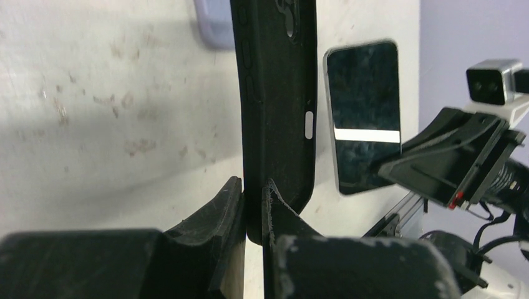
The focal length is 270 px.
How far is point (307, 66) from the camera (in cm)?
16.5
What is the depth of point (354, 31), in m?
0.389
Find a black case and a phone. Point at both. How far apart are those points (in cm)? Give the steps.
Black case: at (276, 55), depth ~ 13.7 cm
Phone: at (360, 65), depth ~ 24.2 cm
Offset across the image ~ 8.6 cm
Depth offset = 24.2 - 13.7 = 10.5 cm
Straight-line distance = sqrt(offset across the image**2 + depth offset**2) = sqrt(8.6**2 + 10.5**2) = 13.6 cm
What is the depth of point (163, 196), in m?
0.205
